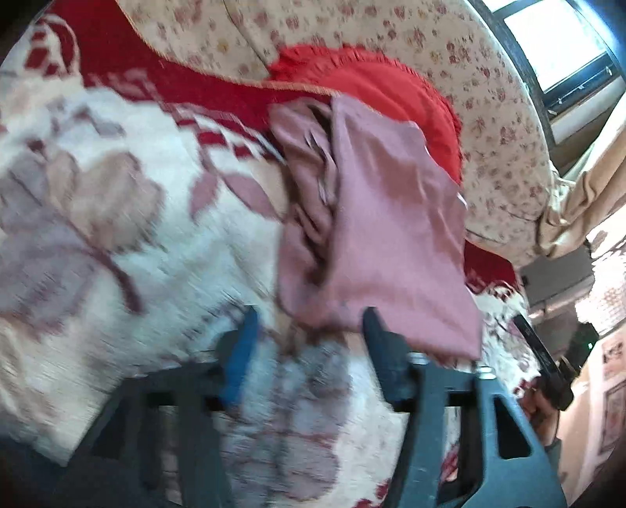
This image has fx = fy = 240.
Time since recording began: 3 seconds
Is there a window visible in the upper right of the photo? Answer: Yes, a window with a dark frame is visible there.
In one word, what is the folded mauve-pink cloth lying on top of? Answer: Blanket
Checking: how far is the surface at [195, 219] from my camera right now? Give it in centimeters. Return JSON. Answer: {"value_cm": 13.7}
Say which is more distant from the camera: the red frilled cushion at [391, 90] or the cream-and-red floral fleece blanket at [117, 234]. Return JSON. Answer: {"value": "red frilled cushion"}
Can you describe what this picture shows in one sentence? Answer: A gripper's two jaws reach toward a folded mauve-pink cloth lying on a cream-and-red floral blanket, with a red frilled cushion behind it.
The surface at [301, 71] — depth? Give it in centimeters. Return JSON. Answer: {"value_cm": 26.2}
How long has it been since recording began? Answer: 3 seconds
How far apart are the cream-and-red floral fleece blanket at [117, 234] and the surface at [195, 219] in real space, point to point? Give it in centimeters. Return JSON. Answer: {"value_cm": 5.1}
